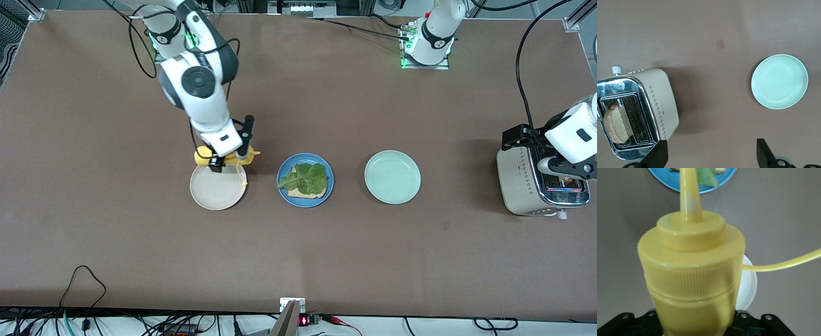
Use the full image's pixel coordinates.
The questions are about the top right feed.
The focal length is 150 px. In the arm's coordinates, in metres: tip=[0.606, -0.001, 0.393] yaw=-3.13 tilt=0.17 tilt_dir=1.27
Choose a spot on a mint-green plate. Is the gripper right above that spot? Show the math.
Mint-green plate: at (780, 81)
Spot straight below the gripper: (725, 75)
Error right in the image ≈ 0.200 m
Error up in the image ≈ -0.022 m
Image right, in the arm's axes = (cos(yaw), sin(yaw)) = (cos(-3.13), sin(-3.13)) = (-1.000, -0.012)
Image up, in the arm's axes = (-sin(yaw), cos(yaw)) = (0.012, -1.000)
Move = error right × image right + error up × image up = 0.200 × (-1.000, -0.012) + (-0.022) × (0.012, -1.000) = (-0.200, 0.020) m
Goal = tip + move = (0.606, -0.001) + (-0.200, 0.020) = (0.406, 0.019) m
Distance to move = √((-0.200)² + 0.020²) = 0.201 m
Lined up (within 0.02 m)? 0.201 ≥ 0.02, so no
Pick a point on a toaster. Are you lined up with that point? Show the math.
Toaster: at (638, 111)
Spot straight below the gripper: (725, 75)
Error right in the image ≈ -0.239 m
Error up in the image ≈ -0.066 m
Image right, in the arm's axes = (cos(yaw), sin(yaw)) = (cos(-3.13), sin(-3.13)) = (-1.000, -0.012)
Image up, in the arm's axes = (-sin(yaw), cos(yaw)) = (0.012, -1.000)
Move = error right × image right + error up × image up = -0.239 × (-1.000, -0.012) + (-0.066) × (0.012, -1.000) = (0.238, 0.069) m
Goal = tip + move = (0.606, -0.001) + (0.238, 0.069) = (0.844, 0.068) m
Distance to move = √(0.238² + 0.069²) = 0.248 m
Lined up (within 0.02 m)? 0.248 ≥ 0.02, so no
